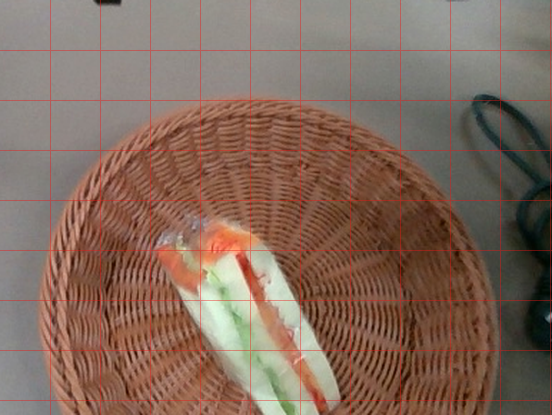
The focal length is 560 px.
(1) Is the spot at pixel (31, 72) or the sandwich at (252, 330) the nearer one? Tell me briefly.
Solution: The sandwich at (252, 330), it seems.
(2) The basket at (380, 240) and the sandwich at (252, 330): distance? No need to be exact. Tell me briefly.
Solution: Estimated: 17 cm.
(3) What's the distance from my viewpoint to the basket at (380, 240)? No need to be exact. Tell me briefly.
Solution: Roughly 44 cm.
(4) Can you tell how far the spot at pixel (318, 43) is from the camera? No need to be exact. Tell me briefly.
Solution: 52 cm or so.
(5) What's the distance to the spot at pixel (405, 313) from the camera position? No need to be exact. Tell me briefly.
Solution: Estimated at 42 cm.
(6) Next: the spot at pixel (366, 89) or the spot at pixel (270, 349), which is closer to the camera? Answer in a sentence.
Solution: It looks like the spot at pixel (270, 349) is nearer.
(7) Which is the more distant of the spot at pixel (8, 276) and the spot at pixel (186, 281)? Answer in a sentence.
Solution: The spot at pixel (8, 276), it's more distant.
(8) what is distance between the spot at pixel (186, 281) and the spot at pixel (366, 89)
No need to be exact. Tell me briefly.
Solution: Best guess: 29 cm.
